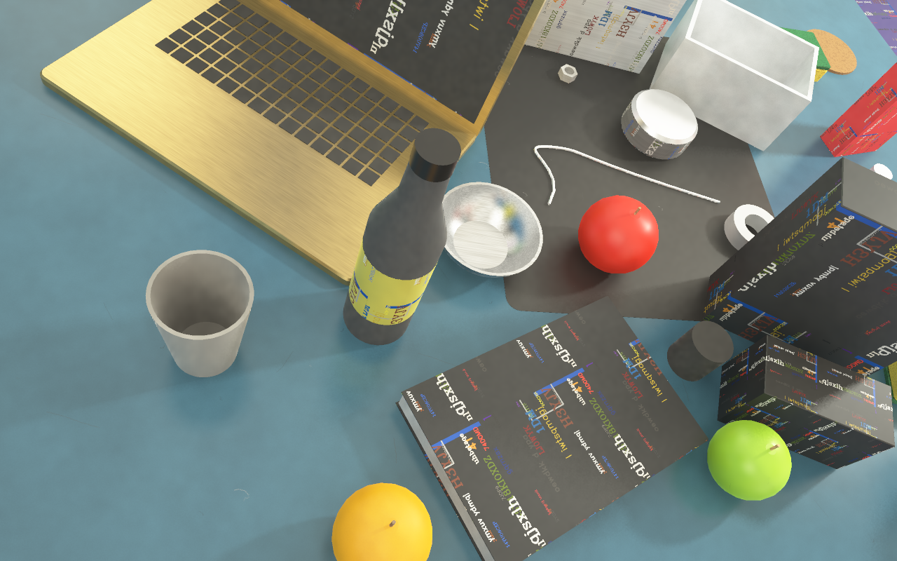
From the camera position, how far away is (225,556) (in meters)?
0.506

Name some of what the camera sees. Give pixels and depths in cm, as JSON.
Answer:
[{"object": "coaster", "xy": [836, 52], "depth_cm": 104.0}, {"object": "cylinder", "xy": [700, 350], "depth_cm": 64.9}]

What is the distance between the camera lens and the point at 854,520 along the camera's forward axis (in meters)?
0.653

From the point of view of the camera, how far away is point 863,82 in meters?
1.026

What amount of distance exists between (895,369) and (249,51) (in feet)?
2.467

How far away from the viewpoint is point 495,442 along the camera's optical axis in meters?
0.574

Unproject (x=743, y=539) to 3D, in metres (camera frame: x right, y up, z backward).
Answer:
(0.257, -0.226, -0.615)

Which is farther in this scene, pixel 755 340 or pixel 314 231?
pixel 755 340

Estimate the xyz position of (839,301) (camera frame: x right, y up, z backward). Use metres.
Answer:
(0.355, -0.019, -0.642)

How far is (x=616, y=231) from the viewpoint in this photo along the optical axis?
26.37 inches

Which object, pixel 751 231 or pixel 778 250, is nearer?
pixel 778 250

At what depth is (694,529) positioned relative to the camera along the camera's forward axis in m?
0.609

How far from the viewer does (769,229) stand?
668mm

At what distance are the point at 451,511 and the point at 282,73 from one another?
468mm

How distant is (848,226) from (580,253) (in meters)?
0.245

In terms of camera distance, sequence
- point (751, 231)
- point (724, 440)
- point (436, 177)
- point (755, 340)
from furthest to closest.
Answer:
point (751, 231) → point (755, 340) → point (724, 440) → point (436, 177)

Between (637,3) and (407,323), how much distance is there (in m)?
0.483

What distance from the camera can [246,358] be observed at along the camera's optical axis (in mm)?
583
